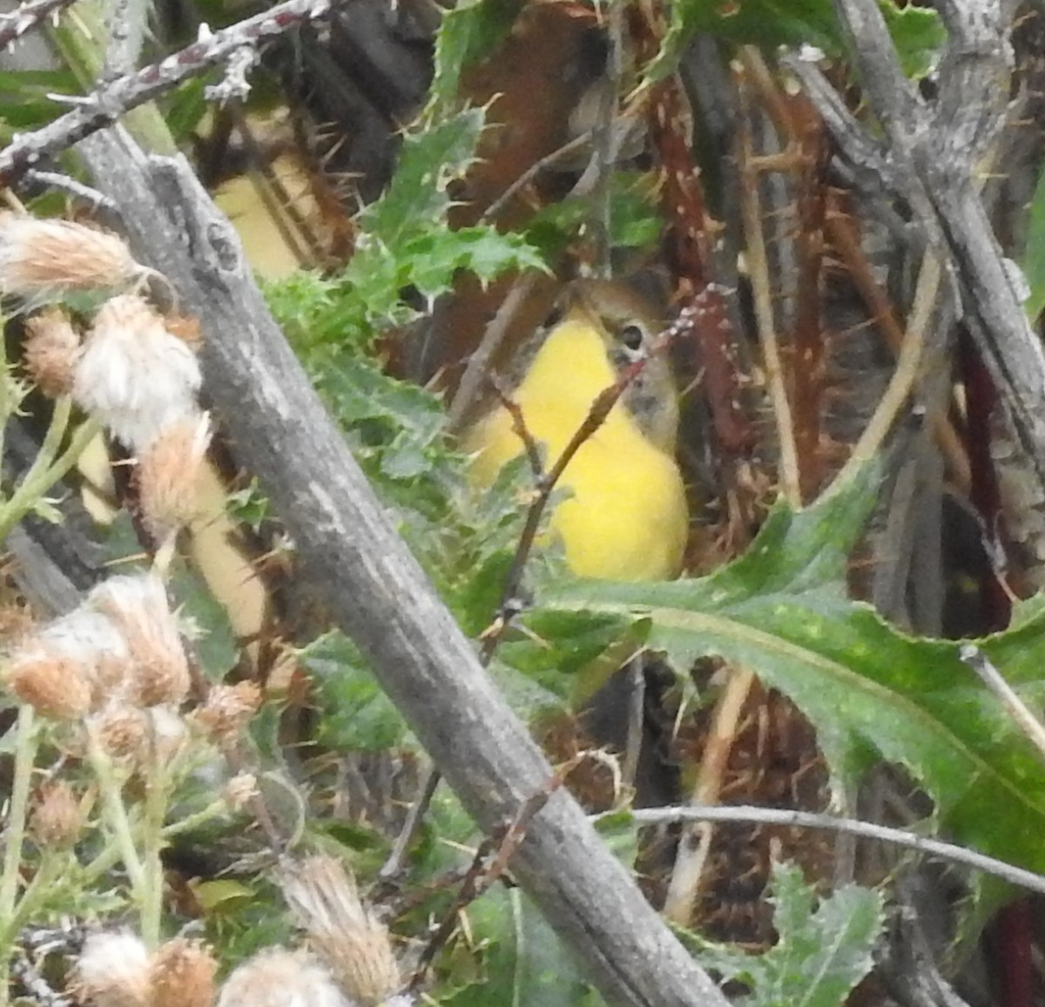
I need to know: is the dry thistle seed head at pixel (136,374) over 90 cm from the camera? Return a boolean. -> false
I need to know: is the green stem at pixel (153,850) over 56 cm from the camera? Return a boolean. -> false
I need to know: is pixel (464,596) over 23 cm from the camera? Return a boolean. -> true
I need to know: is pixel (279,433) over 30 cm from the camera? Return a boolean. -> true
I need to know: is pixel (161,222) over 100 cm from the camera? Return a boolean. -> false
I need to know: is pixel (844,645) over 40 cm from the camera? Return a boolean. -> true
